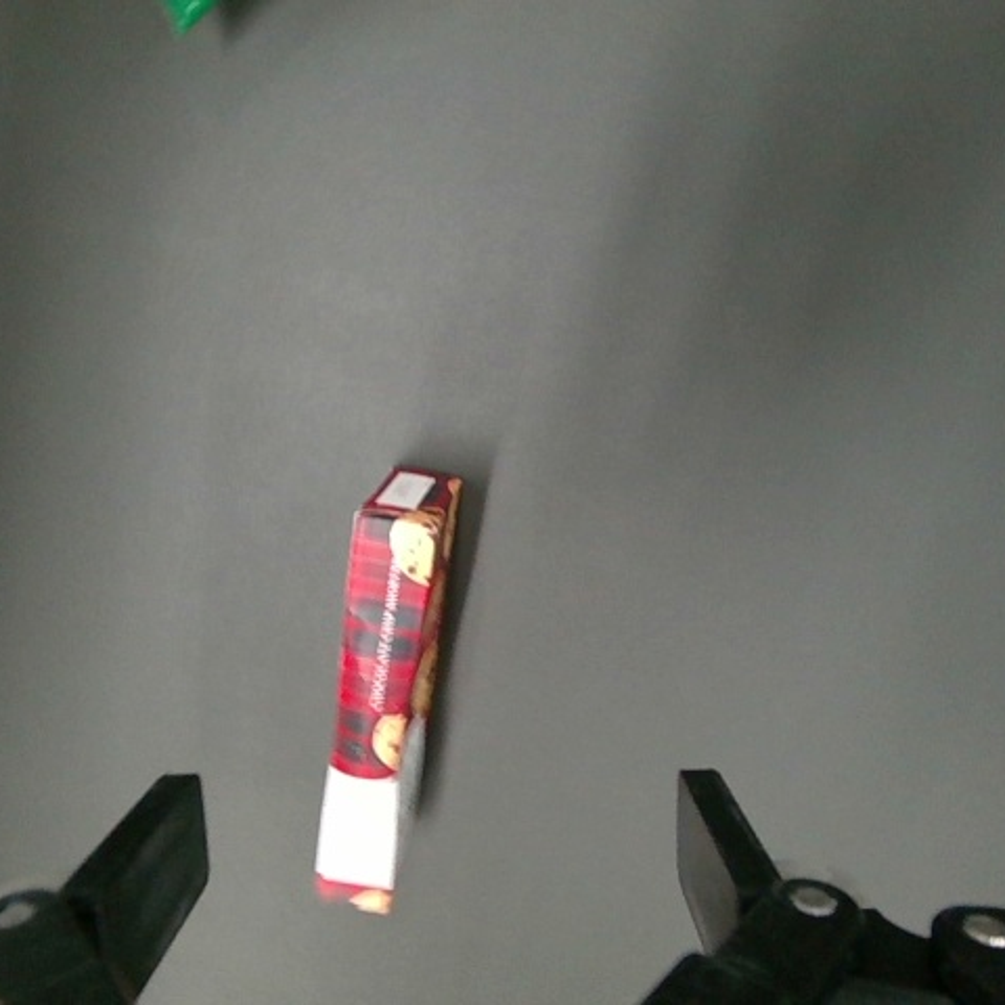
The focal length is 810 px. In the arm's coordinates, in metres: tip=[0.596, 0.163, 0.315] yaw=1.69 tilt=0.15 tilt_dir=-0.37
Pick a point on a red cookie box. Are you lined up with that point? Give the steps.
Red cookie box: pixel (388, 673)
Going straight down, the gripper lands at: (508, 443)
Gap right in the picture: about -0.056 m
Gap up in the picture: about -0.098 m
Picture right, in the arm's axes = (cos(yaw), sin(yaw)) = (cos(1.69), sin(1.69)) = (-0.119, 0.993)
Picture up, in the arm's axes = (-sin(yaw), cos(yaw)) = (-0.993, -0.119)
Move = gap right * picture right + gap up * picture up = -0.056 * (-0.119, 0.993) + (-0.098) * (-0.993, -0.119) = (0.104, -0.044) m
Goal = tip + move = (0.596, 0.163) + (0.104, -0.044) = (0.700, 0.119) m
Length of the move = sqrt(0.104^2 + (-0.044)^2) = 0.113 m
Lined up (within 0.02 m)? 0.113 >= 0.02, so no
